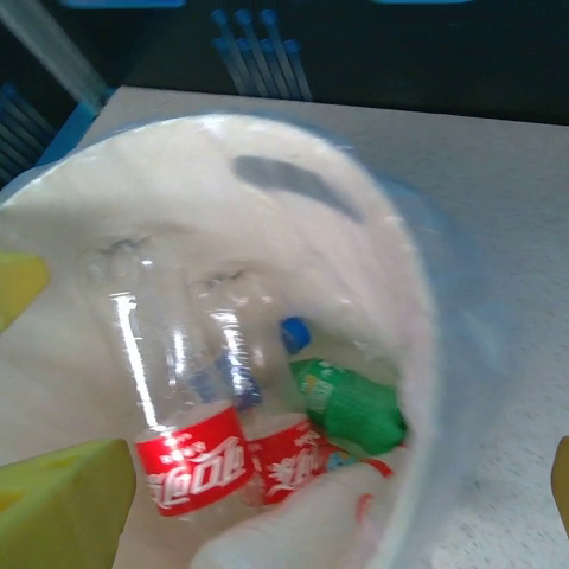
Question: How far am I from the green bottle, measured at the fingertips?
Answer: 12 inches

